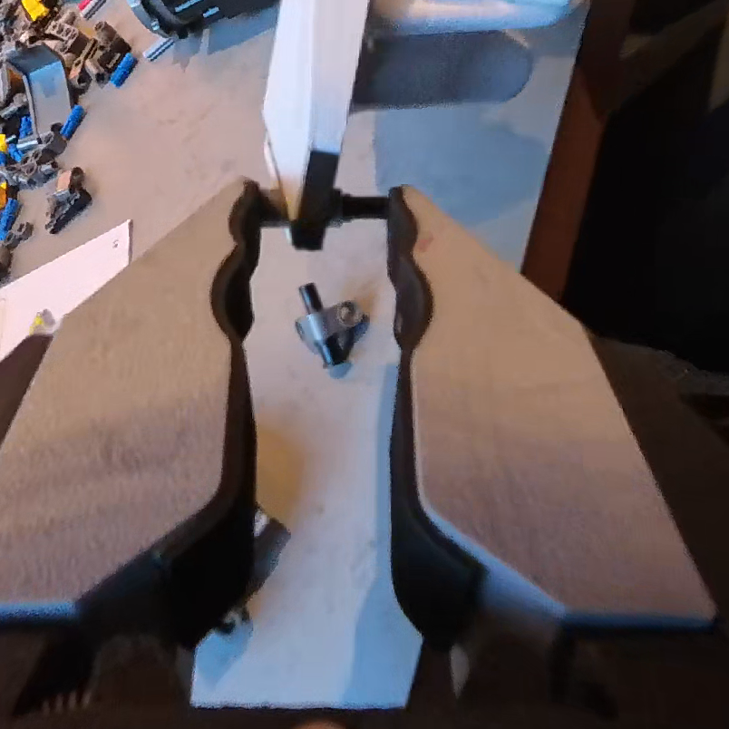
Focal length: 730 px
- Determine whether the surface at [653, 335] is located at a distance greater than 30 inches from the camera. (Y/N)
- N
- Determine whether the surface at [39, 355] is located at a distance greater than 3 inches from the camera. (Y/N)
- Y
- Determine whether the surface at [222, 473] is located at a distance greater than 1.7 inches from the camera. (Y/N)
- Y
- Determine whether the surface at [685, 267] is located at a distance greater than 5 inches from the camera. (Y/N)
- Y
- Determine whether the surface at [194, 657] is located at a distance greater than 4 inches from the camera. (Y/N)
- Y
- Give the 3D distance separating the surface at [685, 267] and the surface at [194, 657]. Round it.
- Roughly 0.24 metres
